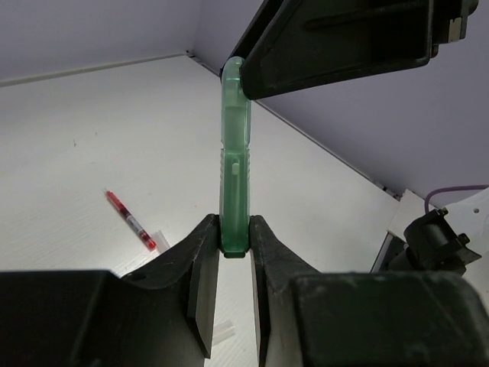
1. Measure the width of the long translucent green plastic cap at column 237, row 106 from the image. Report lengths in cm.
1.1 centimetres
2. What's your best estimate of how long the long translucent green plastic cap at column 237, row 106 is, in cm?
8.4 centimetres
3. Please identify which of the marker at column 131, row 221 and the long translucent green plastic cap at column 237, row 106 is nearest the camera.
the long translucent green plastic cap
